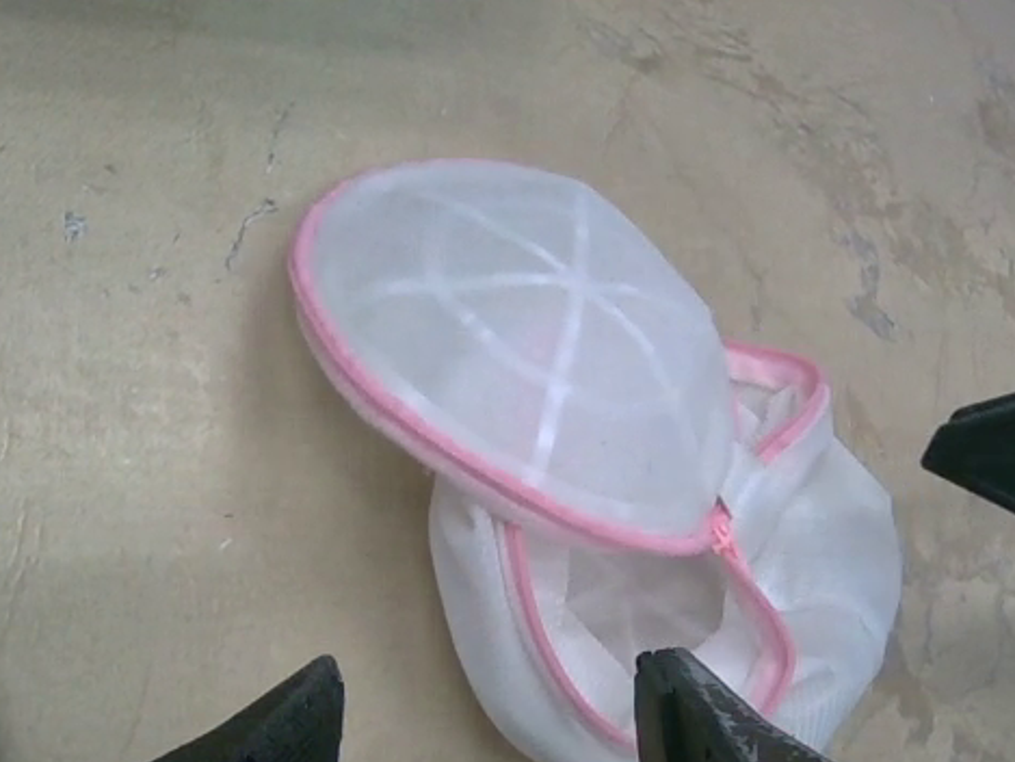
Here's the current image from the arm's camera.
To reach the bag @ <663, 516>, the lid would have to move horizontally in the image, toward the right.
Considering only the image's vertical axis, the way the lid lies from the bag @ <663, 516> is up.
